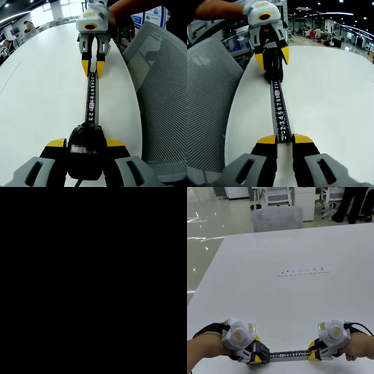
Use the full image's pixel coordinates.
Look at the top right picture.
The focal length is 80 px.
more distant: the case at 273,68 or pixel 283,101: the case at 273,68
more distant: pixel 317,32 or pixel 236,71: pixel 317,32
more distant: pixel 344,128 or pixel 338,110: pixel 338,110
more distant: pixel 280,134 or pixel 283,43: pixel 283,43
